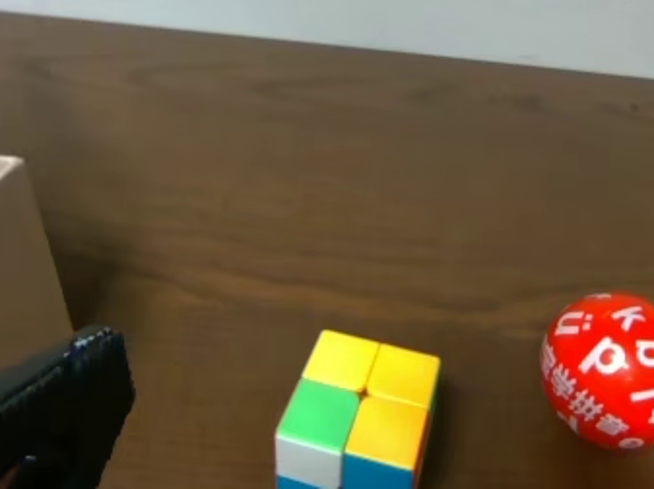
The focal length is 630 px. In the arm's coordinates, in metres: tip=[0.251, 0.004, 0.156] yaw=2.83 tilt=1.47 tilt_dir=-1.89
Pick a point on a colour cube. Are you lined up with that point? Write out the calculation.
Colour cube: pixel (356, 420)
Where the gripper would land, going straight down: below the picture
Offset right in the picture ≈ -0.017 m
Offset up in the picture ≈ 0.076 m
Picture right, in the arm's axes = (cos(yaw), sin(yaw)) = (cos(2.83), sin(2.83)) = (-0.952, 0.307)
Picture up, in the arm's axes = (-sin(yaw), cos(yaw)) = (-0.307, -0.952)
Move = offset right × picture right + offset up × picture up = -0.017 × (-0.952, 0.307) + 0.076 × (-0.307, -0.952) = (-0.007, -0.078) m
Goal = tip + move = (0.251, 0.004) + (-0.007, -0.078) = (0.244, -0.074) m
Distance to move = √((-0.007)² + (-0.078)²) = 0.078 m
Lined up (within 0.02 m)? 0.078 ≥ 0.02, so no
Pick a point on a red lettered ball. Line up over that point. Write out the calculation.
Red lettered ball: pixel (620, 371)
Where the gripper would land, going straight down: below the picture
Offset right in the picture ≈ 0.082 m
Offset up in the picture ≈ 0.102 m
Picture right, in the arm's axes = (cos(yaw), sin(yaw)) = (cos(2.83), sin(2.83)) = (-0.952, 0.307)
Picture up, in the arm's axes = (-sin(yaw), cos(yaw)) = (-0.307, -0.952)
Move = offset right × picture right + offset up × picture up = 0.082 × (-0.952, 0.307) + 0.102 × (-0.307, -0.952) = (-0.109, -0.072) m
Goal = tip + move = (0.251, 0.004) + (-0.109, -0.072) = (0.142, -0.068) m
Distance to move = √((-0.109)² + (-0.072)²) = 0.131 m
Already lined up (within 0.02 m)? 0.131 ≥ 0.02, so no
